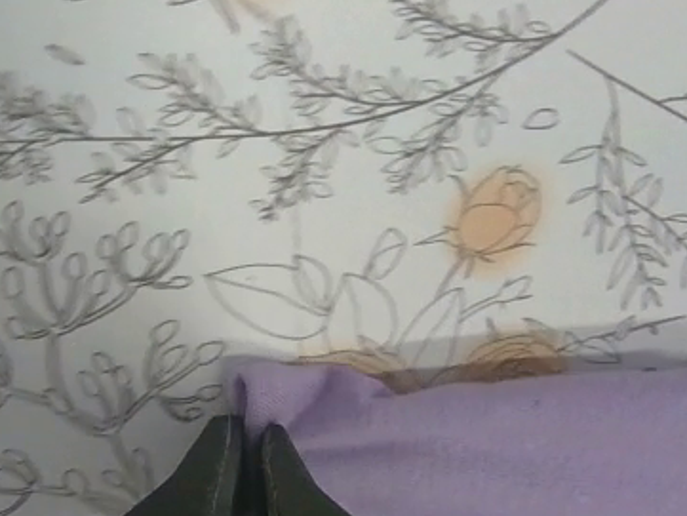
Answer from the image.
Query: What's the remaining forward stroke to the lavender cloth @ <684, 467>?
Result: 0.4 in
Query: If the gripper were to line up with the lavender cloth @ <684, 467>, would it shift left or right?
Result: Right
